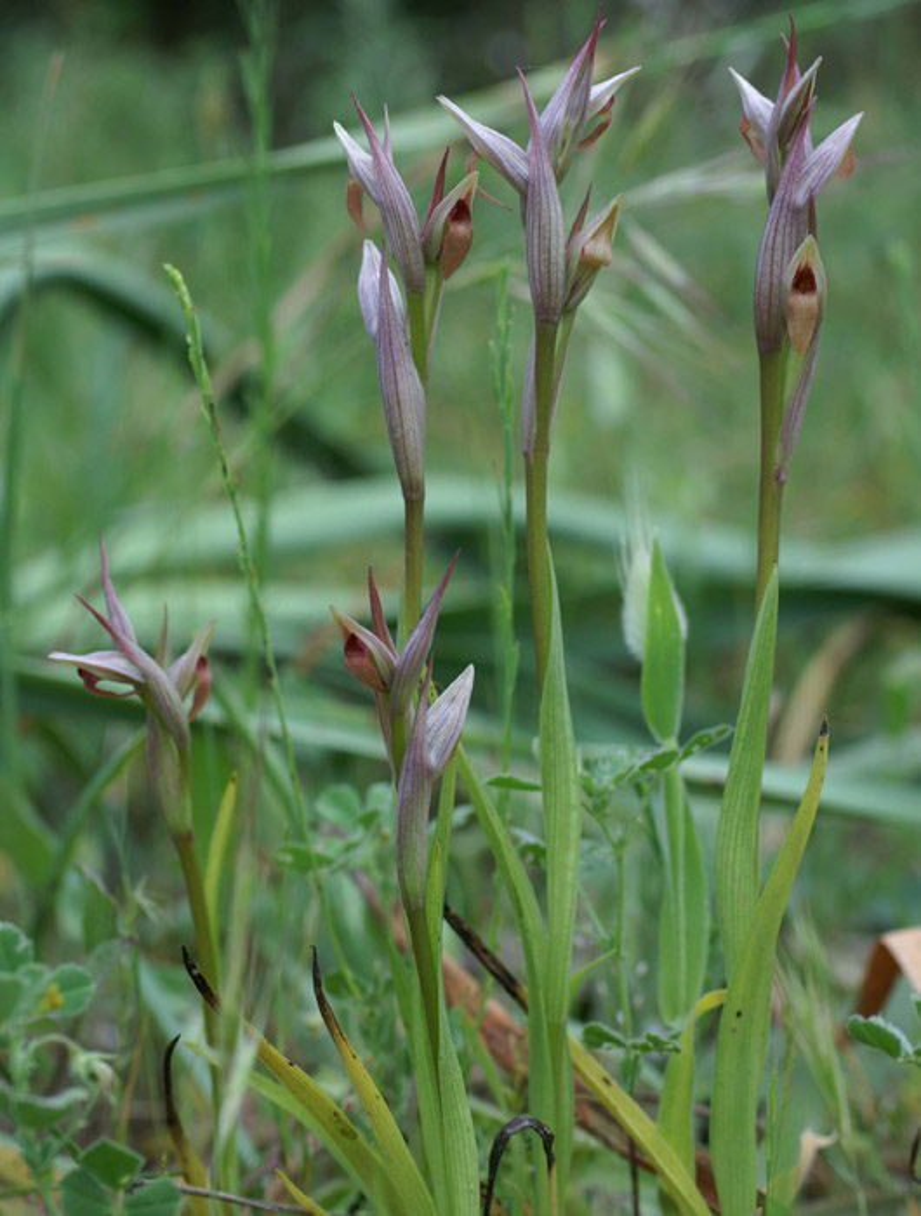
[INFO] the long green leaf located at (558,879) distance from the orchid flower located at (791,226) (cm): 9.7
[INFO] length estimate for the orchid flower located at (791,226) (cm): 6.3
